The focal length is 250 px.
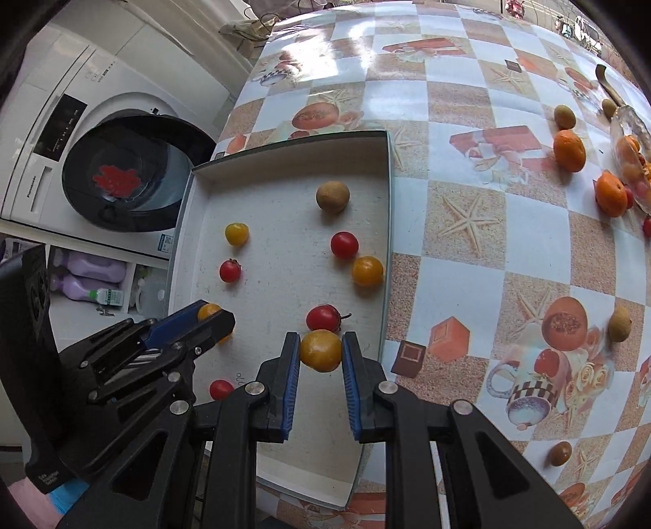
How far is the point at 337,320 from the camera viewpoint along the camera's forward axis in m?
0.169

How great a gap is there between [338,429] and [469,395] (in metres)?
0.104

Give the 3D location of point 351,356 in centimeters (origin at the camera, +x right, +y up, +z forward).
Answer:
(1.3, -3.1, 9.6)

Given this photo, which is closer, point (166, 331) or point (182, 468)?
point (182, 468)

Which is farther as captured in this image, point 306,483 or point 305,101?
point 305,101

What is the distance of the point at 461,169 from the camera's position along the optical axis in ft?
0.537

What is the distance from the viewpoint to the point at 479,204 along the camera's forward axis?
0.156m

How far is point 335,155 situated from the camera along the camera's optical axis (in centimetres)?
19.3

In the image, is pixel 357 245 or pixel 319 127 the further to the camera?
pixel 319 127

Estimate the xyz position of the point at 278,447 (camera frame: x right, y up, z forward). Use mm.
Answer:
(-37, -153, 186)

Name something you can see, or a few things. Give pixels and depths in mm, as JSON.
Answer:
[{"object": "stemmed red tomato", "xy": [322, 318], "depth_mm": 168}]

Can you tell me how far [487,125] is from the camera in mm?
155

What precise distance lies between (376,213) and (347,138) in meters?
0.064

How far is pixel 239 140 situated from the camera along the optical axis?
0.260 meters

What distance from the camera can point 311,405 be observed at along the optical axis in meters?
0.181

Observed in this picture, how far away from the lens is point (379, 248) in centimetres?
18.0

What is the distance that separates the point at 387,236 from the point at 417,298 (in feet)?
0.167

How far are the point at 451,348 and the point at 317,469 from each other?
15.3 centimetres
